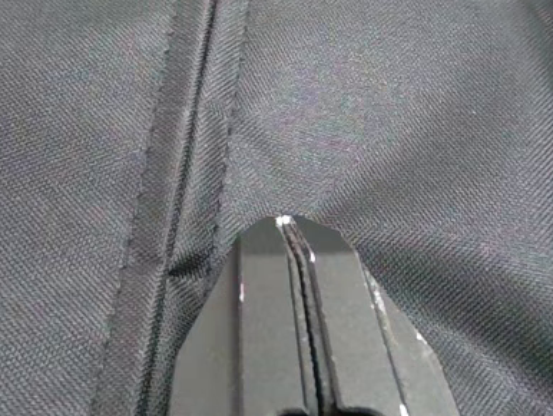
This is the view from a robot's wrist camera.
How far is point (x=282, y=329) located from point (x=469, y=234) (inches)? 2.1 inches
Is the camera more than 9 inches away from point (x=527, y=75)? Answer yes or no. no
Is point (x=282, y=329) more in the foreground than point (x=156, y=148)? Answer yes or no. yes
